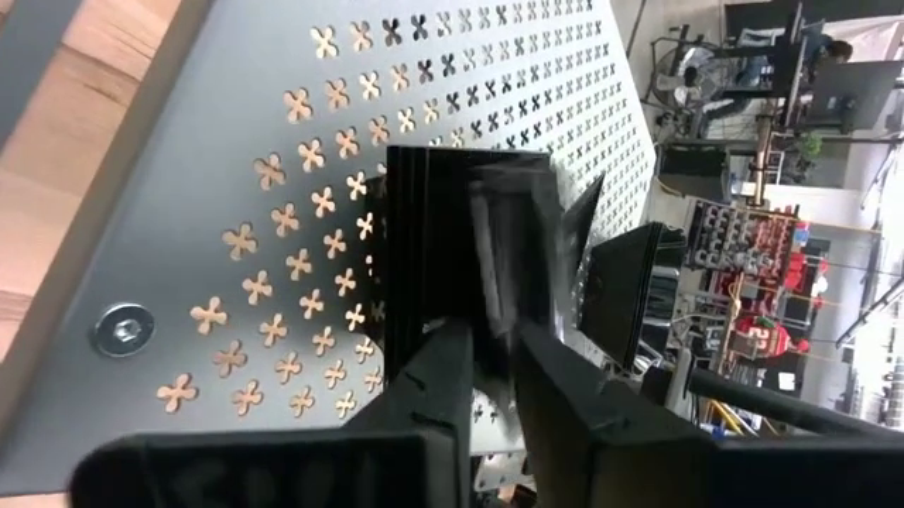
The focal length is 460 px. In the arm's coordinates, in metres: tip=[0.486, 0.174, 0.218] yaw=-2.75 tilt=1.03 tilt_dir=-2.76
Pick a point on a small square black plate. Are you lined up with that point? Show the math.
Small square black plate: at (466, 212)
Spot straight below the gripper: (371, 301)
Gap right in the picture ≈ 0.007 m
Gap up in the picture ≈ 0.027 m
Picture right, in the arm's axes = (cos(yaw), sin(yaw)) = (cos(-2.75), sin(-2.75)) = (-0.924, -0.382)
Picture up, in the arm's axes = (-sin(yaw), cos(yaw)) = (0.382, -0.924)
Move = gap right × picture right + gap up × picture up = 0.007 × (-0.924, -0.382) + 0.027 × (0.382, -0.924) = (0.004, -0.028) m
Target = tip + move = (0.486, 0.174) + (0.004, -0.028) = (0.490, 0.146) m
Length of the move = √(0.004² + (-0.028)²) = 0.028 m
Lined up (within 0.02 m)? 0.028 ≥ 0.02, so no
